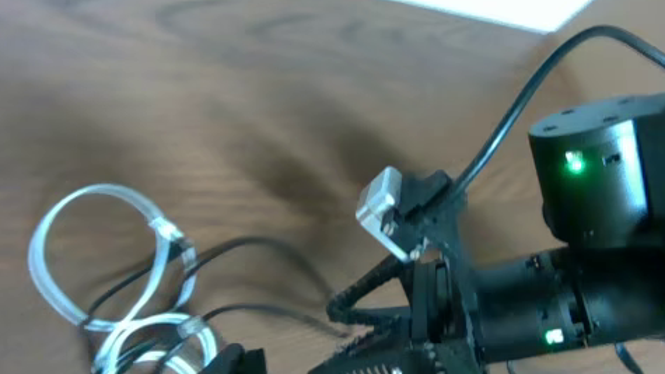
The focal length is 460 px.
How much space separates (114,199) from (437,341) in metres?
0.281

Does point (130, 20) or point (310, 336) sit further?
point (130, 20)

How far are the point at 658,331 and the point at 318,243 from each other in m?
0.292

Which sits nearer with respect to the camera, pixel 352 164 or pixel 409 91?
pixel 352 164

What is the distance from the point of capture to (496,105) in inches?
28.58

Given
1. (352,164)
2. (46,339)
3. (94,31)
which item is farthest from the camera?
(352,164)

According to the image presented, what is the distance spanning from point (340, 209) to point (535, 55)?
0.617 m

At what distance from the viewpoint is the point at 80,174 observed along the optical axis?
14.51 inches

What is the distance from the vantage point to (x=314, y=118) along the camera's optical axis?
0.522 meters

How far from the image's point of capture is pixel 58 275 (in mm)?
329

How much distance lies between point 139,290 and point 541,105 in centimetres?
72.3

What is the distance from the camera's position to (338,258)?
45.3 centimetres

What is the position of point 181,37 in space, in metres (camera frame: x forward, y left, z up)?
(0.480, 0.157, 0.155)

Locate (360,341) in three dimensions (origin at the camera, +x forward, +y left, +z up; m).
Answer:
(0.257, -0.016, -0.088)

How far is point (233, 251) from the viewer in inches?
15.87

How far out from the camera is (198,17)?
1.652ft

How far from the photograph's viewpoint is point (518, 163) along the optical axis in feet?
2.255

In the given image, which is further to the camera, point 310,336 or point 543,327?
point 310,336

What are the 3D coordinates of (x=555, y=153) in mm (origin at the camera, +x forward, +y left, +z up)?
(206, -101, 15)

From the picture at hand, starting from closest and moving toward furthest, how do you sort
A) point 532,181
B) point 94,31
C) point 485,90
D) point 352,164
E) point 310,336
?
point 310,336
point 94,31
point 352,164
point 532,181
point 485,90

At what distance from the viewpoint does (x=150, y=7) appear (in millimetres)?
477

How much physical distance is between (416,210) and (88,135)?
0.972 ft

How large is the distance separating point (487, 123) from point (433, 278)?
0.493 m
